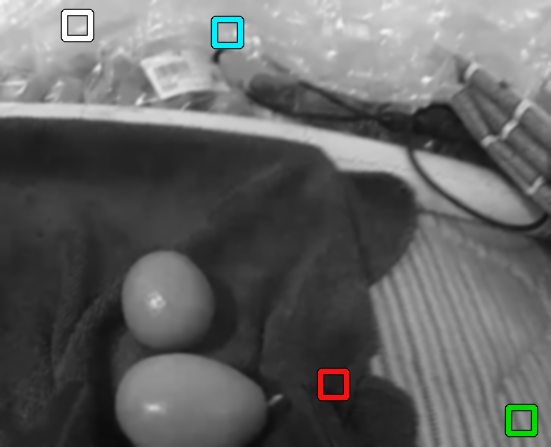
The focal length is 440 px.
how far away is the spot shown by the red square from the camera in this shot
120 millimeters

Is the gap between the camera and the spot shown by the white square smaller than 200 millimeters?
No

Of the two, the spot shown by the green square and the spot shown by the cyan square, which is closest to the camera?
The spot shown by the green square

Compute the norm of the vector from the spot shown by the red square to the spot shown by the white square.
310 millimeters

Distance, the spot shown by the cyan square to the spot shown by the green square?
277 millimeters

